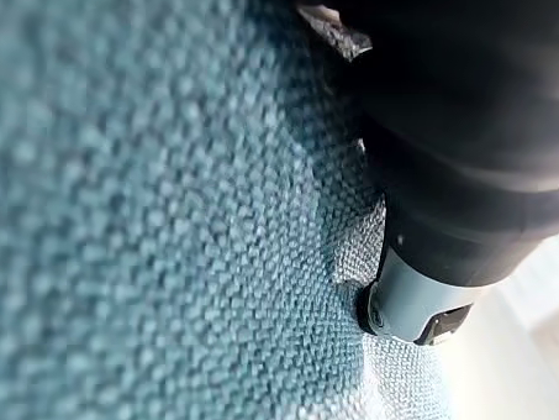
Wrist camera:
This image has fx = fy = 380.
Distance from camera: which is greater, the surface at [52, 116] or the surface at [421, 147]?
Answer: The surface at [421, 147]
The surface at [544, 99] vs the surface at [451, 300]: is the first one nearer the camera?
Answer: Yes
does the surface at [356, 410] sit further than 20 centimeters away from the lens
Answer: No
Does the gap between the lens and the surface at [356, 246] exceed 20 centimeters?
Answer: No
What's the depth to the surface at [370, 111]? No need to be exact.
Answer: 7 centimeters
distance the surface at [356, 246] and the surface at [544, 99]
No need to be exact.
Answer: 4 centimeters
